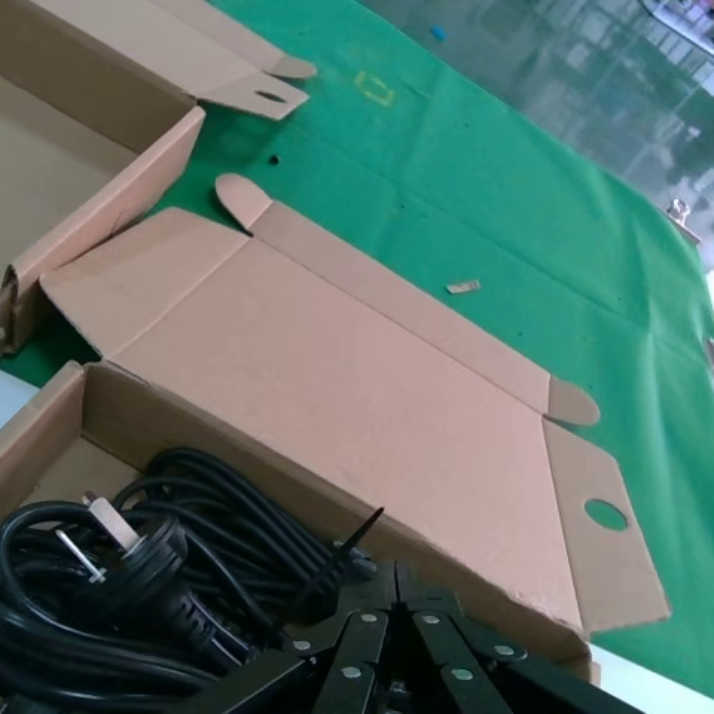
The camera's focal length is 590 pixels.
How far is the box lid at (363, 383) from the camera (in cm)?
30.8
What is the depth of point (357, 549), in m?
0.247
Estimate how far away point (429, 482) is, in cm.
27.4
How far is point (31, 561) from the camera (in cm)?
17.8
